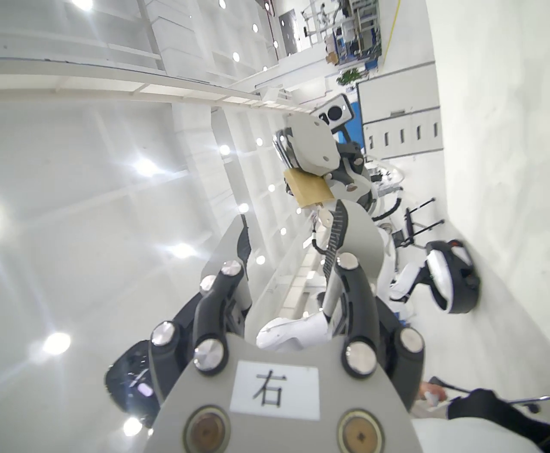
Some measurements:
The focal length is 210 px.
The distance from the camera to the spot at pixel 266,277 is 5188 mm.
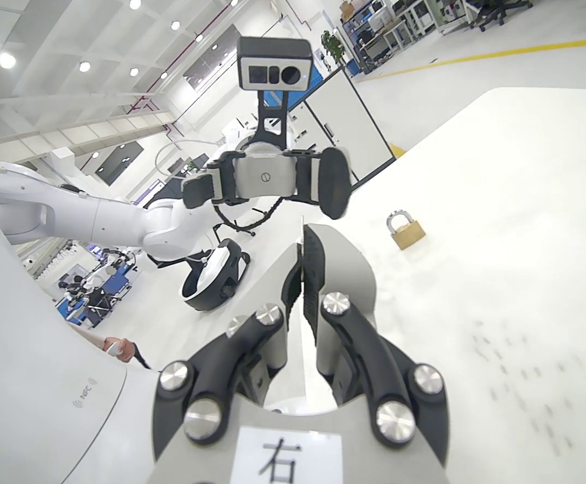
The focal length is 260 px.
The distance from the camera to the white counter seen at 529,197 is 320 mm.
